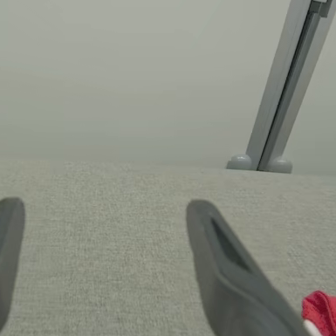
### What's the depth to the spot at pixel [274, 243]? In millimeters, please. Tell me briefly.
Looking through the camera, the spot at pixel [274, 243] is about 313 mm away.

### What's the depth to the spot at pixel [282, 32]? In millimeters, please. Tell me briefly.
Looking through the camera, the spot at pixel [282, 32] is about 649 mm away.

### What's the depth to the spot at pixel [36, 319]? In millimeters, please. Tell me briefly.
Looking through the camera, the spot at pixel [36, 319] is about 219 mm away.

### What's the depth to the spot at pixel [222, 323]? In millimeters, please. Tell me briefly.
Looking through the camera, the spot at pixel [222, 323] is about 82 mm away.

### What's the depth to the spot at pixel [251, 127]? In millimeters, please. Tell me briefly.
Looking through the camera, the spot at pixel [251, 127] is about 719 mm away.

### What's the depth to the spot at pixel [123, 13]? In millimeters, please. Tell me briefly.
Looking through the camera, the spot at pixel [123, 13] is about 605 mm away.

